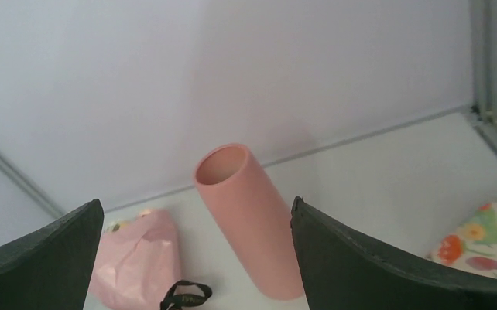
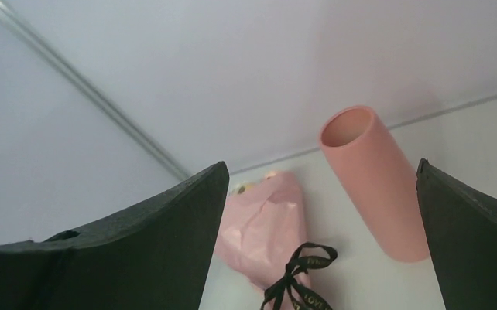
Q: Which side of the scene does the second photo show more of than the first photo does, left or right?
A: left
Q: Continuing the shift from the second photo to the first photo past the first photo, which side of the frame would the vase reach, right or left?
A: left
